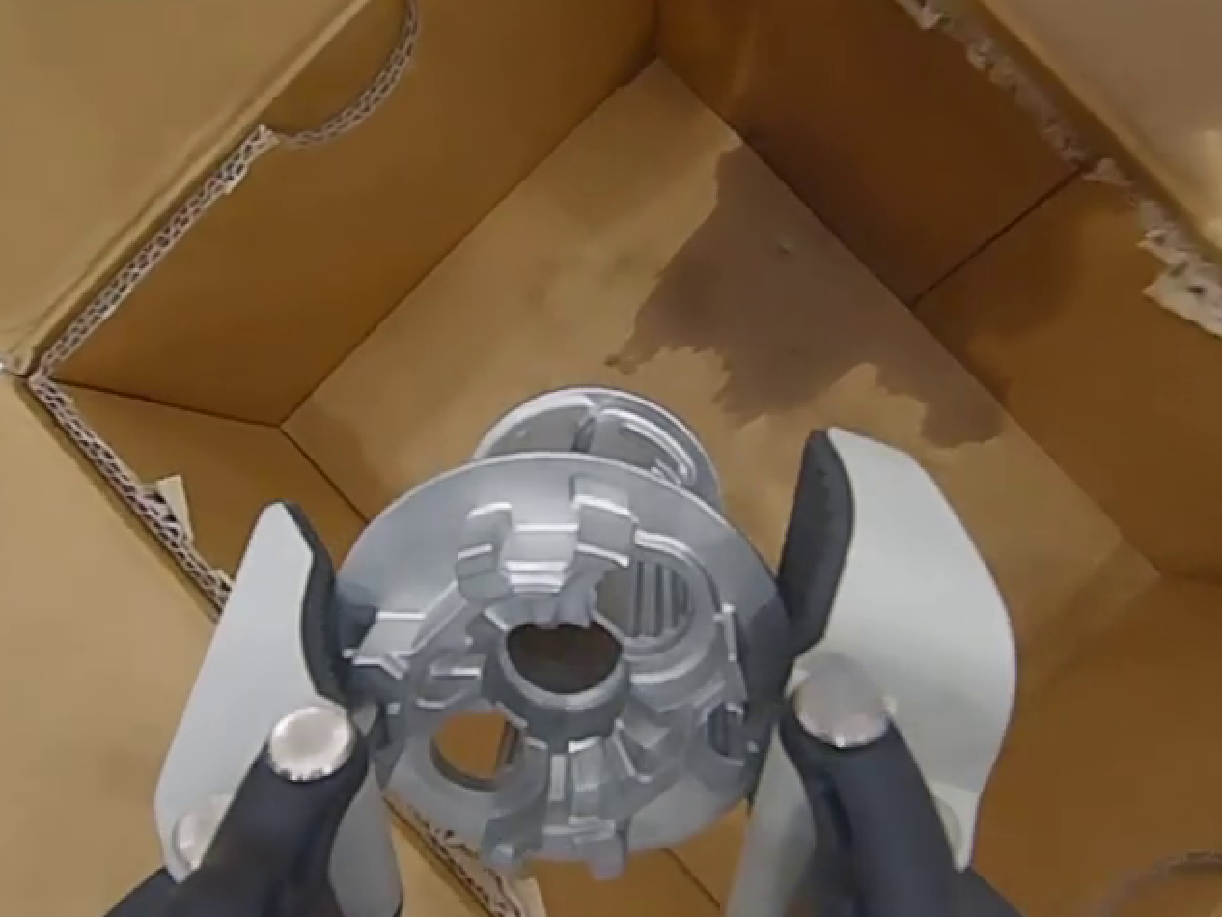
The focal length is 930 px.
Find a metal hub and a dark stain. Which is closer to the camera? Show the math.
Metal hub: at (572, 583), depth ~ 10.3 cm
Dark stain: at (726, 300), depth ~ 37.4 cm
Comparison: 10.3 < 37.4
Closer: metal hub
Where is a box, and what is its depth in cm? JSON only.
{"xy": [1112, 24], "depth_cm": 19.5}
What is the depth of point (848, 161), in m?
0.317
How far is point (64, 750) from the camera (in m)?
0.220
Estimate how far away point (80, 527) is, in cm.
23.0
